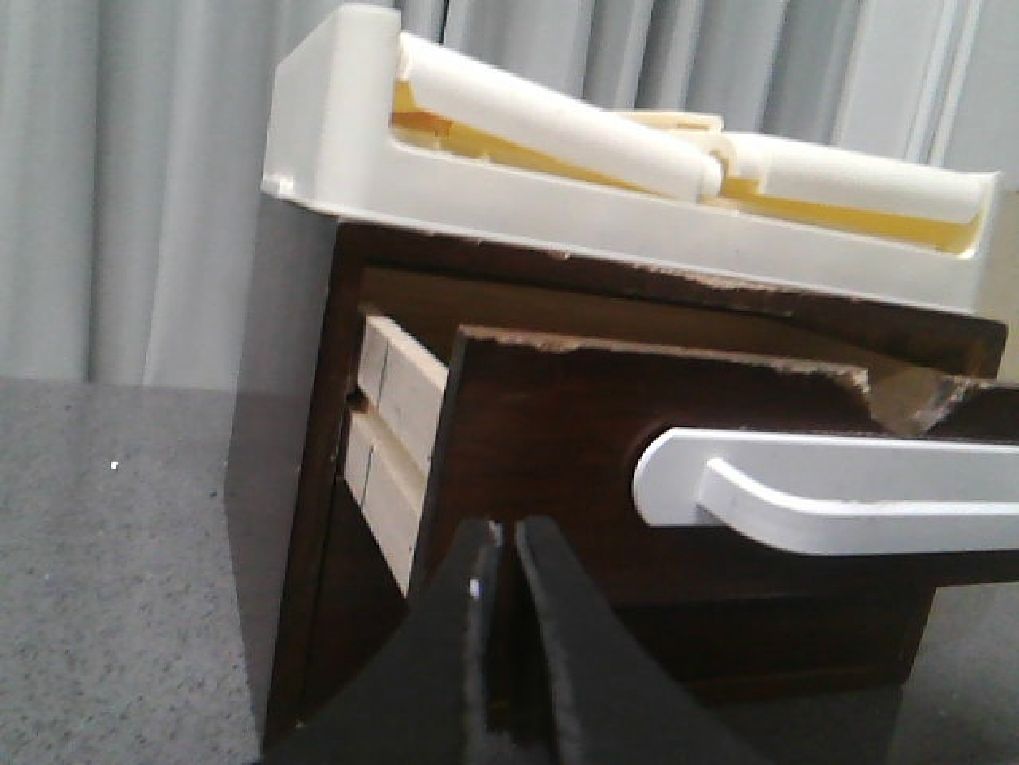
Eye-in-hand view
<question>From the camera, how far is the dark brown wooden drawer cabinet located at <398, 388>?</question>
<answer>I'd say 23.4 cm.</answer>
